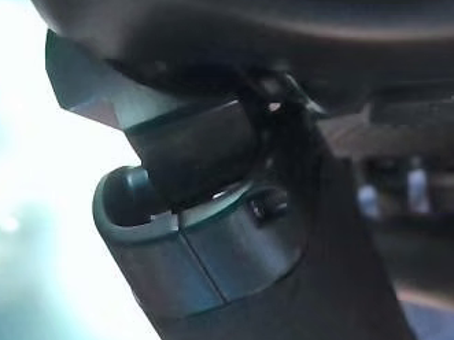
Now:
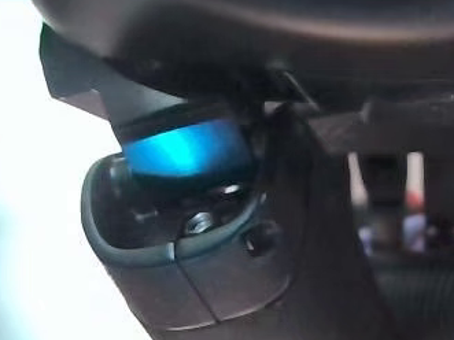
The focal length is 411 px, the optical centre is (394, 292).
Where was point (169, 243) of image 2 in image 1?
on the gripper
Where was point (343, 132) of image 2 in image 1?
on the gripper
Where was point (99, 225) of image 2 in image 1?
on the gripper
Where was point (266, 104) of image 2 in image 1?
on the gripper
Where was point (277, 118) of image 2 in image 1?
on the gripper
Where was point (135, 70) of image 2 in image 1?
on the gripper
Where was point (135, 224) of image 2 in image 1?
on the gripper
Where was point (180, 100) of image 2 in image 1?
on the gripper
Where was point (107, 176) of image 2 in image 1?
on the gripper
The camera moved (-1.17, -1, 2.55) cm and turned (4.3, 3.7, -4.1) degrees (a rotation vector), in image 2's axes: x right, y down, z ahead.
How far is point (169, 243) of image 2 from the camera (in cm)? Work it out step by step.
In image 1: it moves with the camera, so can't triangulate
Estimated depth ≈ 5.8 cm
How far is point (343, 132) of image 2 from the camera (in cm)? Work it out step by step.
In image 1: it moves with the camera, so can't triangulate
Estimated depth ≈ 7.2 cm
